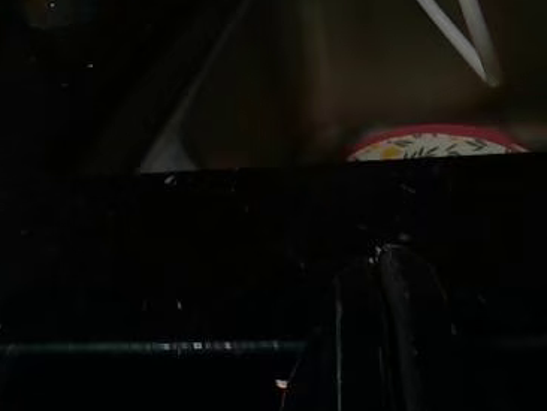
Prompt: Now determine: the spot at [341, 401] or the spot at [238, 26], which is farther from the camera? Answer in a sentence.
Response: The spot at [238, 26] is further away.

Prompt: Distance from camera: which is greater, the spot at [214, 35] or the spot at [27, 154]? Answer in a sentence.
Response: The spot at [214, 35] is deeper.

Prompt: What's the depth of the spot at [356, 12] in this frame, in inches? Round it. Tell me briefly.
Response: 19in or so.

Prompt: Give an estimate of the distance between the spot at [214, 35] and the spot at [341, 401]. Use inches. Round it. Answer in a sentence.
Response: They're about 12in apart.

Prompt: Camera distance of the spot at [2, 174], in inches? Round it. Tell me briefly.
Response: Close to 7in.

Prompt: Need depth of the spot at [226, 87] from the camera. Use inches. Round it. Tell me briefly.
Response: Roughly 14in.

